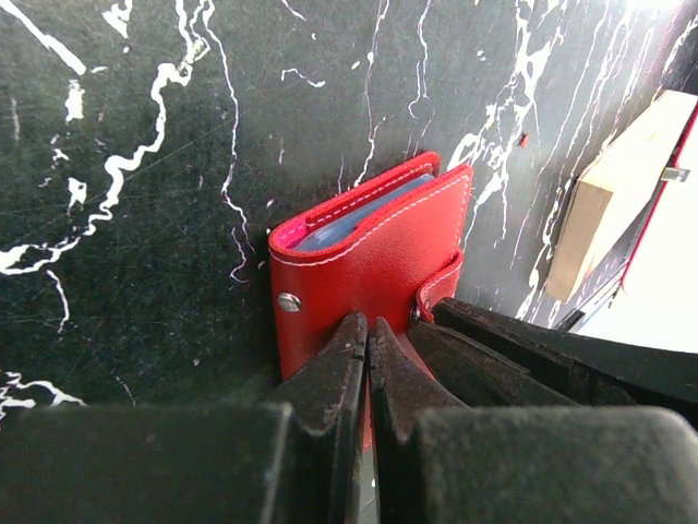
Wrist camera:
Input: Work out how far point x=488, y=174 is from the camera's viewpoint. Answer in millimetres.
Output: It's roughly 198 millimetres from the lens.
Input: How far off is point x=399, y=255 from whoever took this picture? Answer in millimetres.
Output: 144 millimetres.
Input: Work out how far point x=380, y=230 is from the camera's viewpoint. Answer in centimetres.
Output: It's 13 centimetres away.
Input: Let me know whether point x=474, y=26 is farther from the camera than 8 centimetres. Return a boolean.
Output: true
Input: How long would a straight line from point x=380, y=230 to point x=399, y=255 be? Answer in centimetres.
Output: 2 centimetres or so.
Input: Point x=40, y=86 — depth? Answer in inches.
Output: It's 3 inches away.
